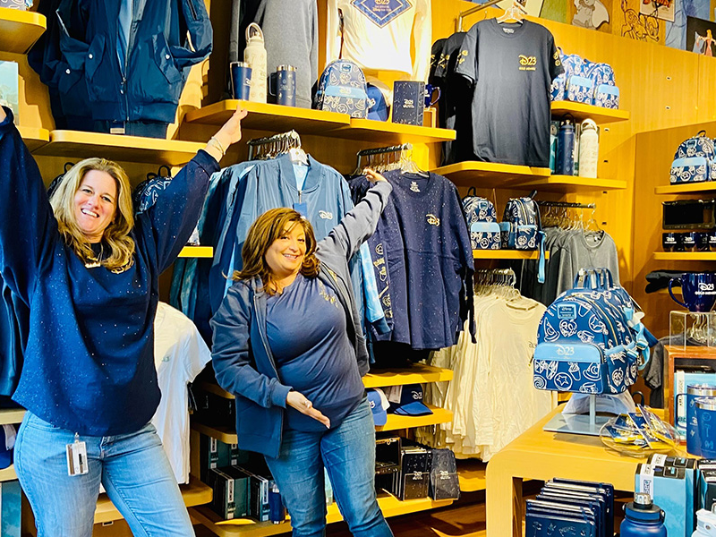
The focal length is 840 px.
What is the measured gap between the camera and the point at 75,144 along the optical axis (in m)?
3.24

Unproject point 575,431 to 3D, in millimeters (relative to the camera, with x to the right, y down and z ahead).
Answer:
(573, 431, 2215)

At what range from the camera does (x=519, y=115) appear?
4.65 meters

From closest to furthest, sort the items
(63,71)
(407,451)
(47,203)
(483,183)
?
(47,203) < (63,71) < (407,451) < (483,183)

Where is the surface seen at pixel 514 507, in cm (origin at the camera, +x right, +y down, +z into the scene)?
(39, 60, 212)

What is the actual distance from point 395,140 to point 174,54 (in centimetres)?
137

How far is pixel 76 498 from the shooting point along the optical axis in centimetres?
235

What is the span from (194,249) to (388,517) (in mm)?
1782

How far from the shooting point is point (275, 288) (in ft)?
9.87

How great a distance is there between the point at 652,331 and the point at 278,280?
370 centimetres

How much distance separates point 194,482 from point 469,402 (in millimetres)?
1484

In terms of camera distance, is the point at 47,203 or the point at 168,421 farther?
the point at 168,421

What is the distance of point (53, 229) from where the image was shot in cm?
235

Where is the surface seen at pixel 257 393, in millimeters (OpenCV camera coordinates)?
(-350, 433, 2921)

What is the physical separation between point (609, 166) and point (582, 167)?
90 centimetres

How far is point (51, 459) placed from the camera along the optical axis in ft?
7.61

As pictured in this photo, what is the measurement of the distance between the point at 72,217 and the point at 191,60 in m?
1.32

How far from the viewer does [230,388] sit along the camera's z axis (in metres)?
2.98

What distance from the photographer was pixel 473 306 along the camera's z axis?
4.21 m

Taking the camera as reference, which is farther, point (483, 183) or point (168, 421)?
point (483, 183)

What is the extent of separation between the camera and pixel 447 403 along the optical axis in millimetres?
4399

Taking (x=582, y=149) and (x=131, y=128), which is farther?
(x=582, y=149)

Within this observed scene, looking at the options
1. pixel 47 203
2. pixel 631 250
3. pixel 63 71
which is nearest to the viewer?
pixel 47 203
